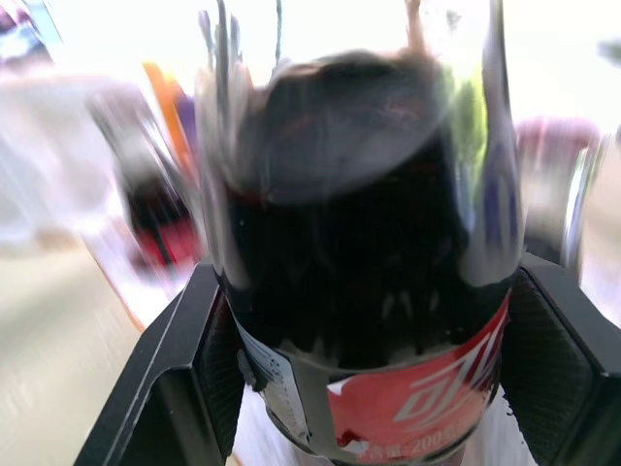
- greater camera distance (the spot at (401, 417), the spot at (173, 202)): the spot at (173, 202)
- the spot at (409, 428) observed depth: 61 mm
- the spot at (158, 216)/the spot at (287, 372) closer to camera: the spot at (287, 372)
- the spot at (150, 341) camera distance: 62 mm
